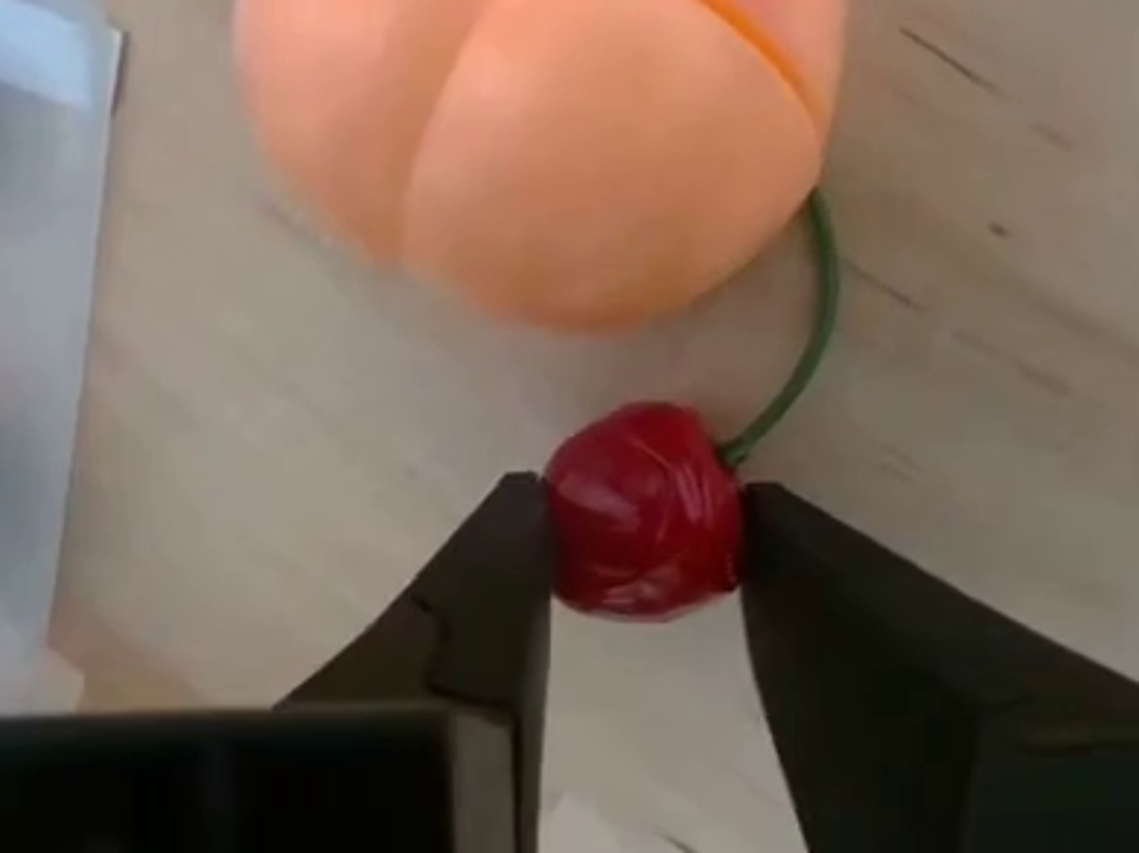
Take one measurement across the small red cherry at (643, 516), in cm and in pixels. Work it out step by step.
Real span ≈ 2.4 cm
Edges: (643, 403), (643, 618)
Span in pixels = 618 − 403 = 215 px
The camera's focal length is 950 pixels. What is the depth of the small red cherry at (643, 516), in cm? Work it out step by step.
Depth = focal length × real span ÷ span in pixels = 950 × 2.4 ÷ 215 = 10.6 cm
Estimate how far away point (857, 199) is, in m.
0.104
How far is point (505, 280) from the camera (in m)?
0.085
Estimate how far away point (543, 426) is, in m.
0.124
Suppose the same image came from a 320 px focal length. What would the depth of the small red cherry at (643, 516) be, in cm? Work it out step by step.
Depth = focal length × real span ÷ span in pixels = 320 × 2.4 ÷ 215 = 3.6 cm
